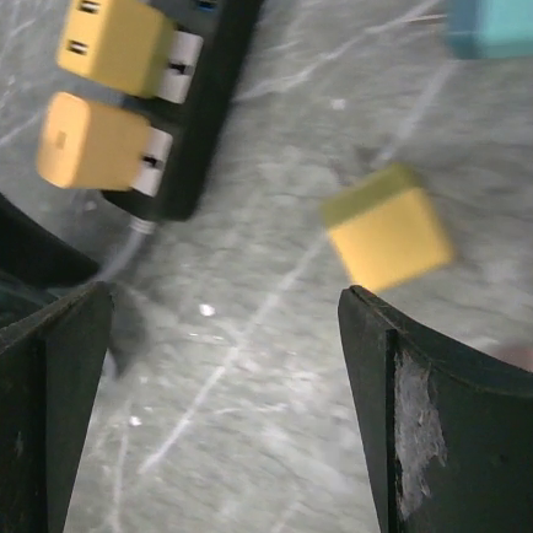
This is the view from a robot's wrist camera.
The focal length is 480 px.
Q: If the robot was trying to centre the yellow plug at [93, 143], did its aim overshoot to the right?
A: yes
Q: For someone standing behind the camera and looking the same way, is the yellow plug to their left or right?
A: left
